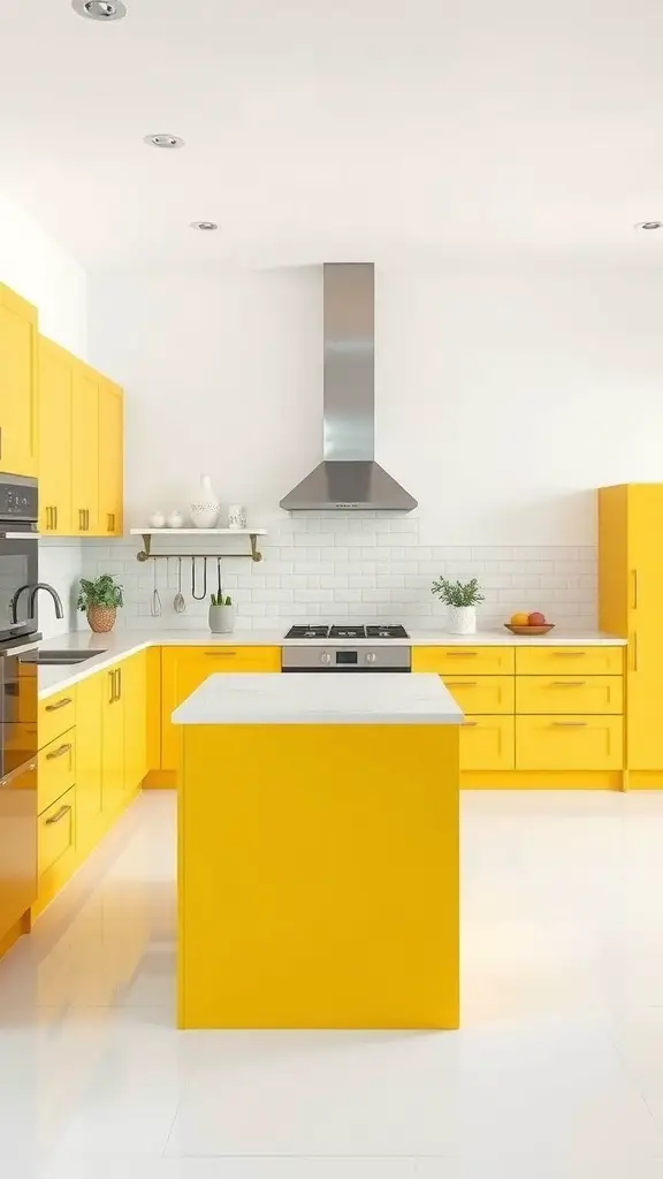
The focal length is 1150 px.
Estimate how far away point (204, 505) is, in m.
6.594
